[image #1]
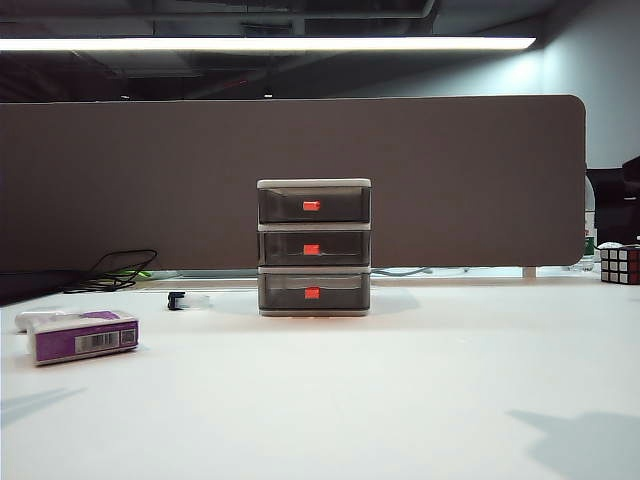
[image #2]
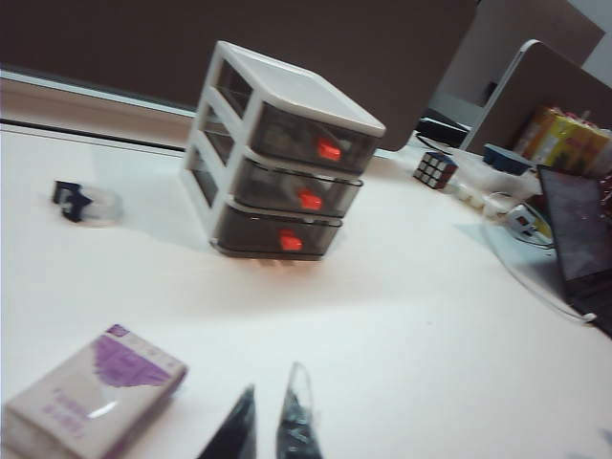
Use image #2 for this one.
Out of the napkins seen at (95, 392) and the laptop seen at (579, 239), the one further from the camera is the laptop.
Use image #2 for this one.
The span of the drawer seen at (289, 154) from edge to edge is 40mm.
